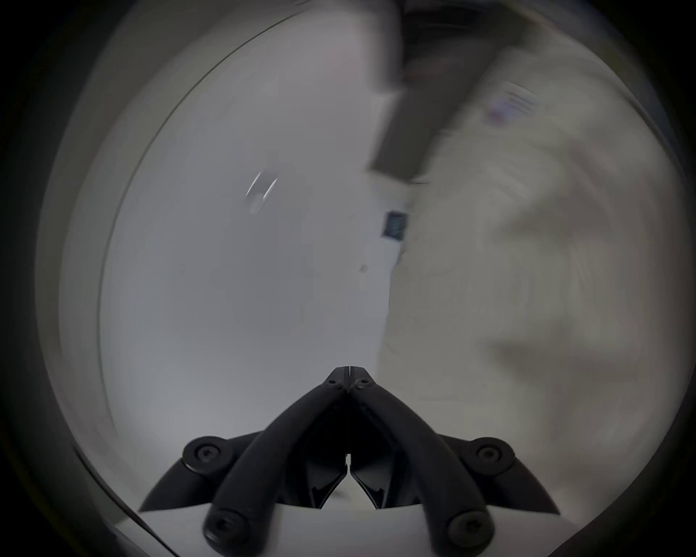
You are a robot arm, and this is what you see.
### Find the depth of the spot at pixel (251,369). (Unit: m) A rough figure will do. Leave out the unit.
1.09

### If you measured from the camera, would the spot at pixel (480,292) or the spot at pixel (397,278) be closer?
spot at pixel (480,292)

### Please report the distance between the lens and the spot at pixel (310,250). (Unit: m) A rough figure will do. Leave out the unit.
1.18

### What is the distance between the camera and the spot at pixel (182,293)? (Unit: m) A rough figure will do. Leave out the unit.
1.10

